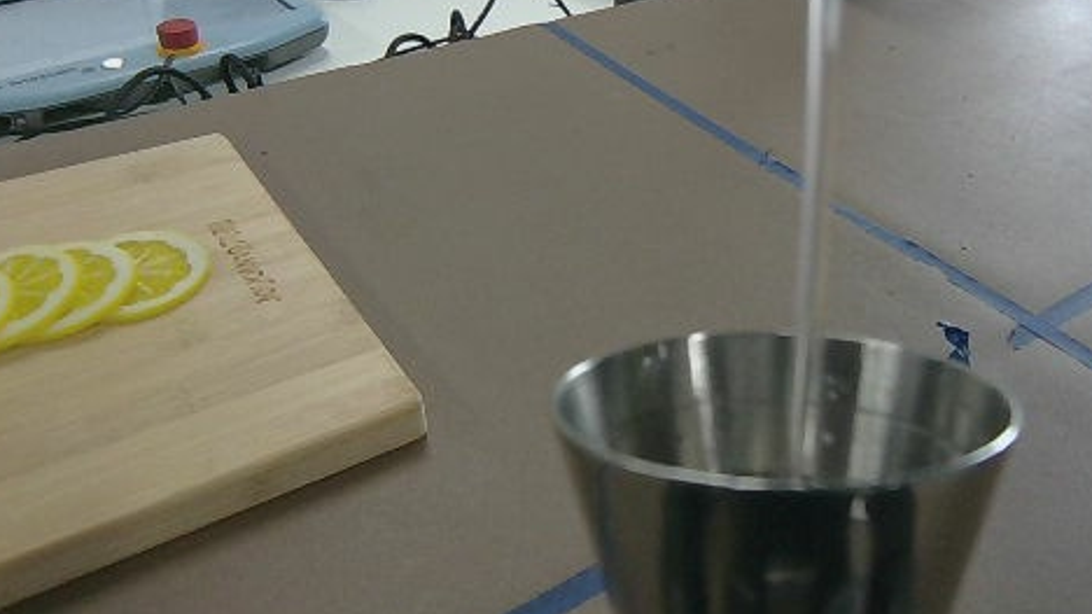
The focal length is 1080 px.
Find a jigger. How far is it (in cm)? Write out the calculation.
Position in the image: (780, 587)
Endpoints: (596, 541), (974, 541)
Size in the image = 974 − 596 = 378 px
True size ≈ 6.3 cm
Depth = focal length × true size / size in the image = 1080 × 6.3 / 378 = 18.0 cm
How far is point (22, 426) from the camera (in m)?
0.356
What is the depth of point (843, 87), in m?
0.661
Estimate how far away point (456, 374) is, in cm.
41.5
